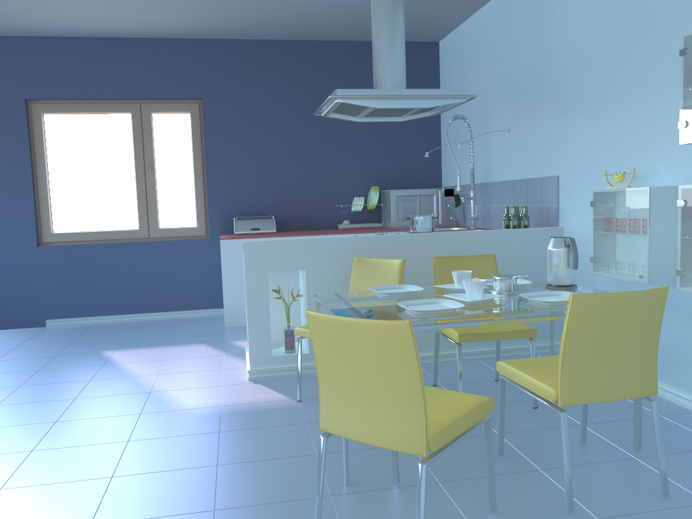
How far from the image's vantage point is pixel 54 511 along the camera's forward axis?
201 centimetres

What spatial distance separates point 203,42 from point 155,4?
37.3 inches

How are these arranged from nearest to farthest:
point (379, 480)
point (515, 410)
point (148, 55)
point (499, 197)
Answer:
1. point (379, 480)
2. point (515, 410)
3. point (499, 197)
4. point (148, 55)

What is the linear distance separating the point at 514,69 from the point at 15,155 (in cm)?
415

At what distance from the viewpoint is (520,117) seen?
4.21 metres

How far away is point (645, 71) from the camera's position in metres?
2.93

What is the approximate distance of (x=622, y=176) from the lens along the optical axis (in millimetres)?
3008

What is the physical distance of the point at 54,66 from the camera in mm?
5135

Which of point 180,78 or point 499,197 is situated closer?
point 499,197

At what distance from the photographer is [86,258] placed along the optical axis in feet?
17.4

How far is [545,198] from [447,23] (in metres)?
2.09

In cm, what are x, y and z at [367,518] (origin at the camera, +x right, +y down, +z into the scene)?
(7, 82, 190)

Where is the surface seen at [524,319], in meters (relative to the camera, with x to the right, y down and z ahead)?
(0.65, 0.22, 2.19)

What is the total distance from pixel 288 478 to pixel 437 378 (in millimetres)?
1369

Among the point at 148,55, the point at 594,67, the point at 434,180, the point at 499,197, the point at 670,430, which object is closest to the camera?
the point at 670,430

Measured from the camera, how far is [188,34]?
5.19m

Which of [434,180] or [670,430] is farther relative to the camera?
[434,180]

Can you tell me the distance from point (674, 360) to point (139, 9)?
4.25 m

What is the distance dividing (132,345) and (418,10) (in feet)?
11.2

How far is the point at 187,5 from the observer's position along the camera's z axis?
444 centimetres

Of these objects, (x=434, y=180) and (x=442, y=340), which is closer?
(x=442, y=340)

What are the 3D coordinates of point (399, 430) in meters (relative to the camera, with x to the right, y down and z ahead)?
(0.14, 0.45, 1.58)

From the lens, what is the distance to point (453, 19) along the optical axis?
5.05 m
